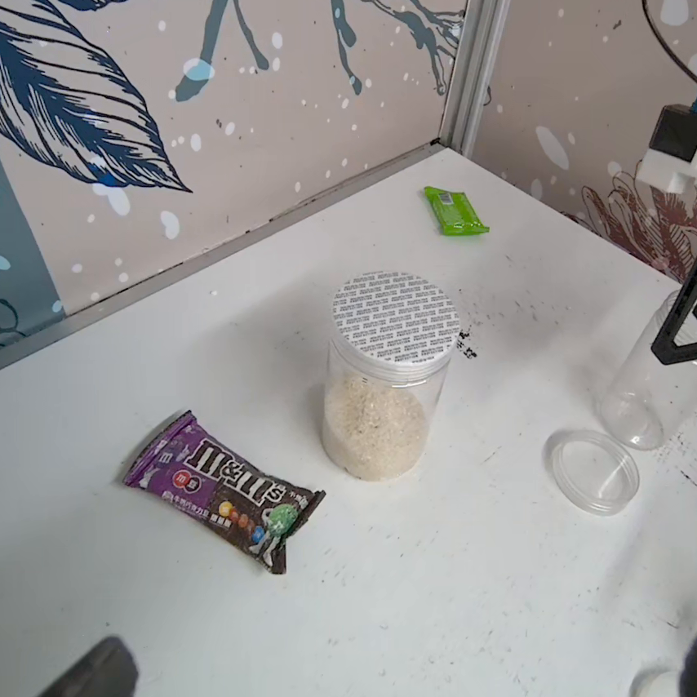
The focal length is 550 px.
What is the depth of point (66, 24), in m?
0.38
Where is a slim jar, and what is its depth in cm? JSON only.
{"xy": [393, 342], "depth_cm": 33.4}
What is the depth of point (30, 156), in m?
0.41
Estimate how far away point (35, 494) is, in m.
0.36
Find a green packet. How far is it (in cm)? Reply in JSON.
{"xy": [453, 209], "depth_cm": 65.2}
